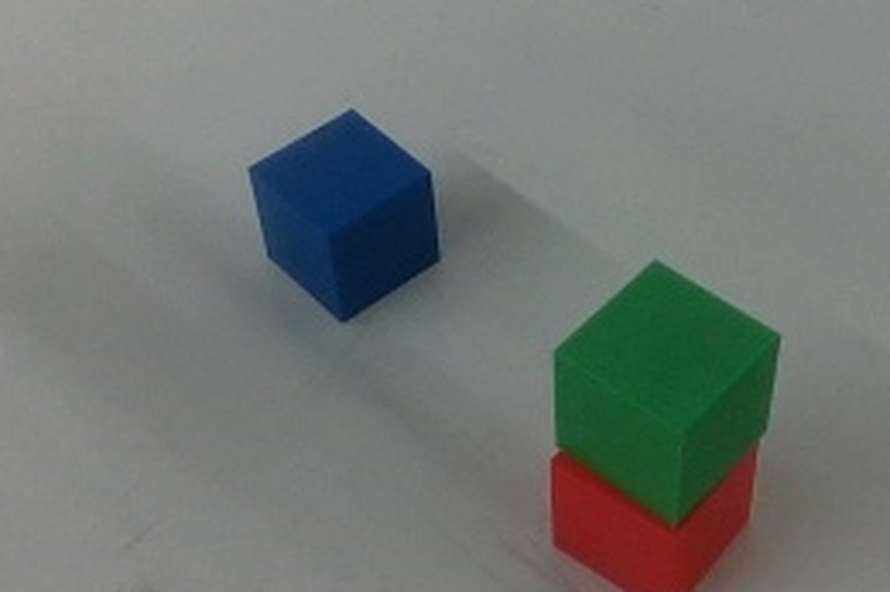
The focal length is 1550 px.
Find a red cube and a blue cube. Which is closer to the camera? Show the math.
Red cube: pixel (648, 552), depth ≈ 49.8 cm
Blue cube: pixel (337, 186), depth ≈ 58.2 cm
Compare the depths: 49.8 < 58.2
Closer: red cube
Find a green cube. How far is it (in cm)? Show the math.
Pixel: (665, 364)
Edges: (601, 473), (722, 303)
Size in pixels = √((722 - 601)² + (473 - 303)²) = 209 px
Real size ≈ 6.5 cm
Distance from the camera = focal length · real size / size in pixels = 1550 · 6.5 / 209 = 48.2 cm
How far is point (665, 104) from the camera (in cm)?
67.5
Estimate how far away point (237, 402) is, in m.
0.580
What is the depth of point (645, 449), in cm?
46.1
